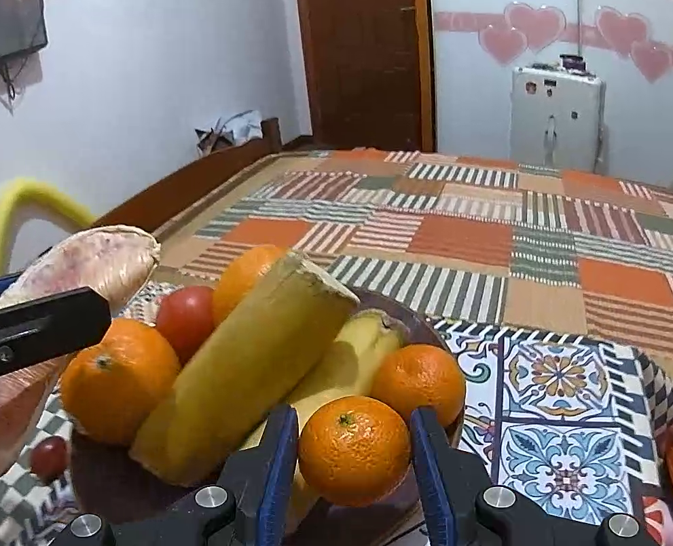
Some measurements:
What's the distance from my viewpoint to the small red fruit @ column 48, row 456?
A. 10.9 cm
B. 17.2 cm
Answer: B
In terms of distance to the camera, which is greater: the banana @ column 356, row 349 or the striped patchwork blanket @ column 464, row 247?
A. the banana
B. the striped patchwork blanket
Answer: B
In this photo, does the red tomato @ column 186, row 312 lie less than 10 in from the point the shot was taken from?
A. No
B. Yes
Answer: B
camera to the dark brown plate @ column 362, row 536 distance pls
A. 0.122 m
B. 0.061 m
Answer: A
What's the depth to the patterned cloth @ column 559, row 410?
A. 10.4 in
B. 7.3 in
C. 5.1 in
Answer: B
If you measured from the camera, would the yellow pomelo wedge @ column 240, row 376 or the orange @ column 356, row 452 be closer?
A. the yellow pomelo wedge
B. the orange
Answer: B
